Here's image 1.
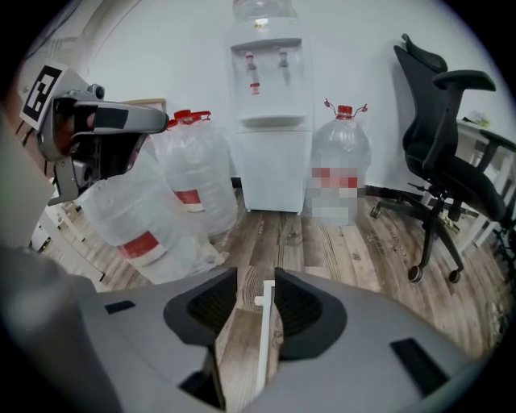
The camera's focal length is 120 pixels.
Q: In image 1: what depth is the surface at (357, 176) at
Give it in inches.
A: 15.9 inches
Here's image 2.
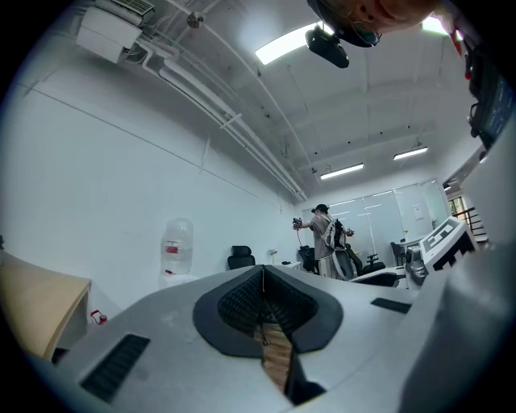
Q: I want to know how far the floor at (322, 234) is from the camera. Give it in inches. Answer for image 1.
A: 19.2 inches
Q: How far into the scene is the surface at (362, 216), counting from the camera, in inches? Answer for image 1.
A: 21.5 inches
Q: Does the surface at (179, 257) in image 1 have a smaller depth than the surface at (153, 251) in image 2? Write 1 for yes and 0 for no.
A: 1
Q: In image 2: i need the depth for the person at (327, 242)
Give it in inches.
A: 60.3 inches
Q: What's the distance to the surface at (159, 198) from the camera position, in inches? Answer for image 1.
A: 10.3 inches
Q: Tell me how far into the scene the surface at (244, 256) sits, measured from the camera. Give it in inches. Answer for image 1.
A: 17.0 inches
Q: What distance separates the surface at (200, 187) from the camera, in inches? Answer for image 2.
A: 56.7 inches
